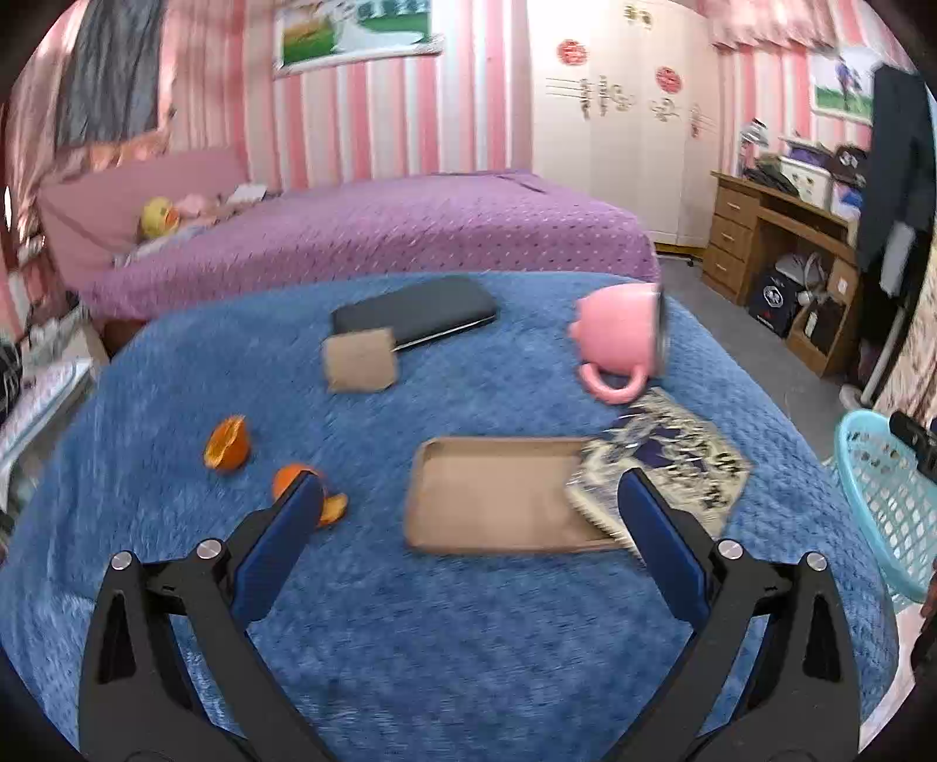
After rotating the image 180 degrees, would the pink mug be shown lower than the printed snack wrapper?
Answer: yes
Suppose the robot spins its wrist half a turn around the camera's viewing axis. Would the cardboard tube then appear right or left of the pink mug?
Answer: right
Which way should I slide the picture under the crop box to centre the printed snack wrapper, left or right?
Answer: left
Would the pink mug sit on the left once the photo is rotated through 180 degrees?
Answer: yes
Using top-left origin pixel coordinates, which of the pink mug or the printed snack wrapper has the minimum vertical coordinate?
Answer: the pink mug
